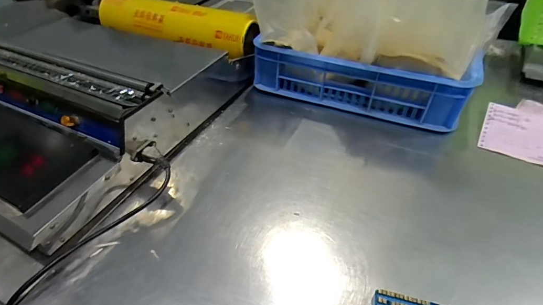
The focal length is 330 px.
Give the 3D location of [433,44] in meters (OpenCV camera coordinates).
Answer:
(0.258, -0.173, 0.572)

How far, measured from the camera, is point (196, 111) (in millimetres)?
647

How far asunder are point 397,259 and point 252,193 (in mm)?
211

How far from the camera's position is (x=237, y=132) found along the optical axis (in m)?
0.62

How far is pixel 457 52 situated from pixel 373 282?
393 mm

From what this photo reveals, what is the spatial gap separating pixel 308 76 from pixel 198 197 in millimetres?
328

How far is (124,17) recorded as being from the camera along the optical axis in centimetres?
76.0

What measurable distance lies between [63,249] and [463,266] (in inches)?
19.99

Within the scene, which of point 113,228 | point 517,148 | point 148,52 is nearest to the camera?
point 113,228

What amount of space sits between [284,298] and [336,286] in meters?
0.06

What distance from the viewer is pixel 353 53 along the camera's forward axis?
0.64 metres

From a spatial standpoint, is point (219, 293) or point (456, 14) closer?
point (219, 293)

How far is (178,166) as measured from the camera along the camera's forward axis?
54.4 cm

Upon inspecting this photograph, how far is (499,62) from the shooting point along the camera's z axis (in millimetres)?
843

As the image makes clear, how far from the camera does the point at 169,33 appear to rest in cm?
73.5

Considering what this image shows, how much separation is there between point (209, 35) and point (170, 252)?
458 millimetres

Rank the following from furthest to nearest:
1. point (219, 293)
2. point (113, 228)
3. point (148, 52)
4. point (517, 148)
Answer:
point (148, 52) → point (517, 148) → point (113, 228) → point (219, 293)

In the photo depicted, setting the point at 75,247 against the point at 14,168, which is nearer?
the point at 75,247

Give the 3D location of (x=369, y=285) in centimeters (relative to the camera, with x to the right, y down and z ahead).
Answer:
(11.3, 15.5, 39.6)

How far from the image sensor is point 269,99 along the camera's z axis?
0.70 m

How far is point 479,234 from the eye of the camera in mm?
467

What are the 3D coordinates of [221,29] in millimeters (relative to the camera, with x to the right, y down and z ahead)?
(-102, -245, 673)
